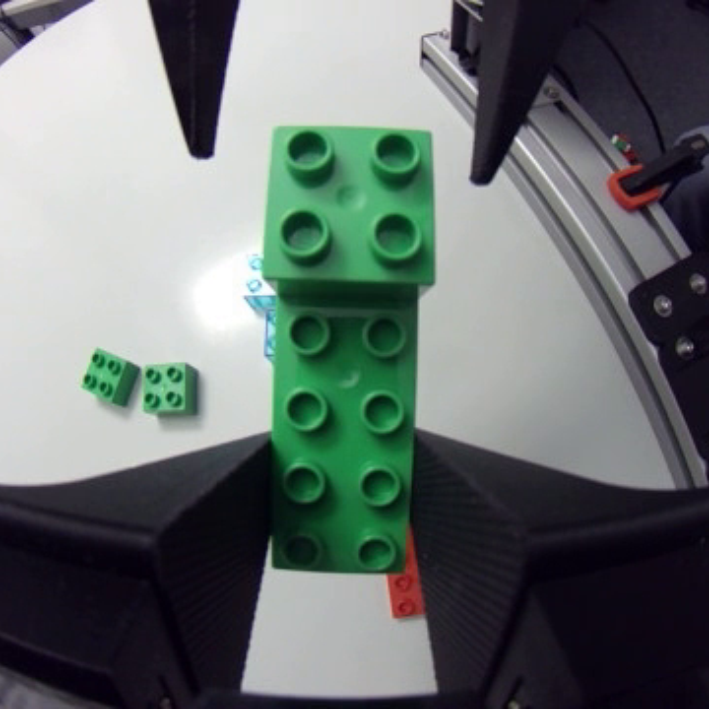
Q1. Edge to edge, how wide is the square green brick seen at <351, 207>? I need it in inches.
A1. 1.3

Q2. Tell me how far into the scene the long green duplo brick seen at <341, 444> sits, measured from the camera. I need it in inches.
A2. 3.6

Q3. What's the depth to the square green brick seen at <351, 207>? I need it in inches.
A3. 3.4

